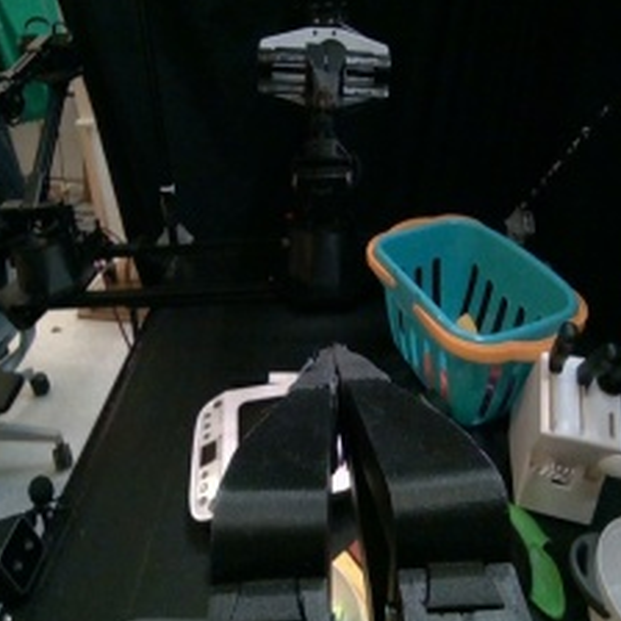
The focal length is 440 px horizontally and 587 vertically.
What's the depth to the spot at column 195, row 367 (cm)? 63.7 cm
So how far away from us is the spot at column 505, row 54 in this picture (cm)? 73.2 cm
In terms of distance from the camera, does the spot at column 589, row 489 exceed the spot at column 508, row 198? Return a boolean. False
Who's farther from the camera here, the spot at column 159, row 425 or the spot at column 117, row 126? The spot at column 117, row 126
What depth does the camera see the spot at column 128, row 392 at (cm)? 60.0 cm
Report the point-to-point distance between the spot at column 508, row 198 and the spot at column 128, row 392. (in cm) 72.0 cm
